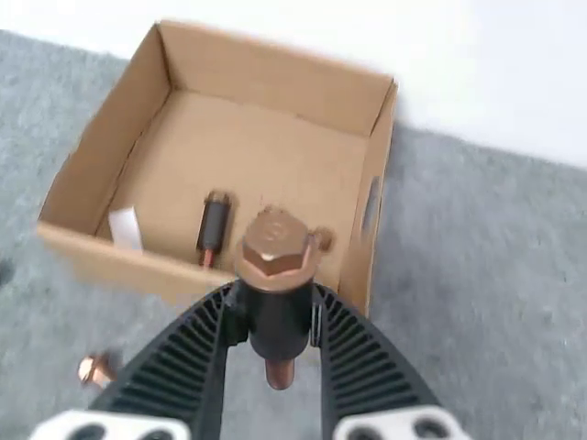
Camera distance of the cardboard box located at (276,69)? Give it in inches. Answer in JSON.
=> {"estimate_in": 13.2}
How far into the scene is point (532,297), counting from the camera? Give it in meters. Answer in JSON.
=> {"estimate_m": 0.323}
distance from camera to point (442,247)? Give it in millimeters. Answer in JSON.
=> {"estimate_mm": 333}
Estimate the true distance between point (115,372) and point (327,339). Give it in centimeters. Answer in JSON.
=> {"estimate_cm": 20.9}
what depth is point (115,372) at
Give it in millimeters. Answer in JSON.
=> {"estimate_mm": 262}
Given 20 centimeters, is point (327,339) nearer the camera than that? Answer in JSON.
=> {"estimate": true}
